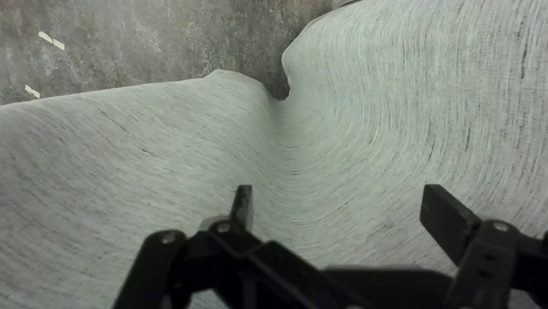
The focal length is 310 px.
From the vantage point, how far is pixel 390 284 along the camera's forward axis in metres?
0.089

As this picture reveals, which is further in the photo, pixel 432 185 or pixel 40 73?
pixel 40 73

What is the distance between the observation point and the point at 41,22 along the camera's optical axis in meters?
1.355

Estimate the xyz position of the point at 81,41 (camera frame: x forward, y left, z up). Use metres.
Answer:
(1.385, 0.852, 0.504)

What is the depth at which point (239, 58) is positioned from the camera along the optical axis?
142.7cm

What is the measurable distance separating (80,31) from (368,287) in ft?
5.441

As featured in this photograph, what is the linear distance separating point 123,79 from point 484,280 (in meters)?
1.610

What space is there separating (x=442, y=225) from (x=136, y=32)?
5.004 ft

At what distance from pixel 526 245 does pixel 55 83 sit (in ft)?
5.784

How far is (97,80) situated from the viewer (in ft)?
4.741

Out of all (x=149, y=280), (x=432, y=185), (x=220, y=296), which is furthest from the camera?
(x=432, y=185)

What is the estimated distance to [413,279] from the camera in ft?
0.298

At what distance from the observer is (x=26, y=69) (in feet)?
4.660

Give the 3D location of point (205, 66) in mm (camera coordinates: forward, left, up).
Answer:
(1434, 318, 407)

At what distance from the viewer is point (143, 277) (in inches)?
3.53

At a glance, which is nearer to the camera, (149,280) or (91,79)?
(149,280)

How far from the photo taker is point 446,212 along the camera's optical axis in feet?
0.444

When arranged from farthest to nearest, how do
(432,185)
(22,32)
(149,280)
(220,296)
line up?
(22,32), (432,185), (220,296), (149,280)

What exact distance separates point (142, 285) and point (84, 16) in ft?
5.300

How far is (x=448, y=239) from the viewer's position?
0.135m

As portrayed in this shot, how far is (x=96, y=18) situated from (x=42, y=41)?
0.270 m

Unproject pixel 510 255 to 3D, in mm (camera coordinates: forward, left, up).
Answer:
(91, -68, -29)

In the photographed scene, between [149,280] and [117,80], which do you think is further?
[117,80]
